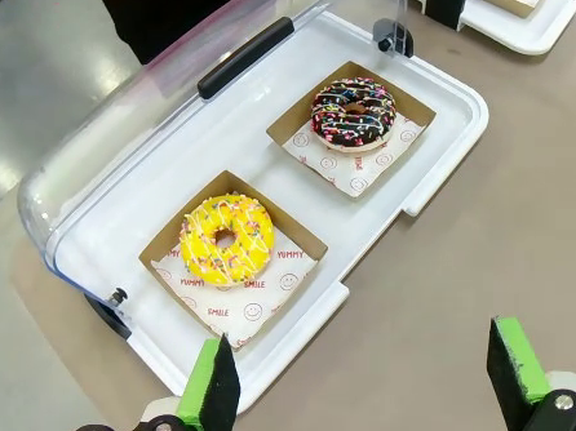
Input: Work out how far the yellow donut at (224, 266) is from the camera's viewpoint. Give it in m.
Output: approximately 0.426 m
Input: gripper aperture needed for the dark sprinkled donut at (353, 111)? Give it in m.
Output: approximately 0.091 m
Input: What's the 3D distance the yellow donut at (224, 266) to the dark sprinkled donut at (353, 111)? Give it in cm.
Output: approximately 21.2 cm
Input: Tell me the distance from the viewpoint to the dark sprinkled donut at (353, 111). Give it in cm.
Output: approximately 49.8 cm
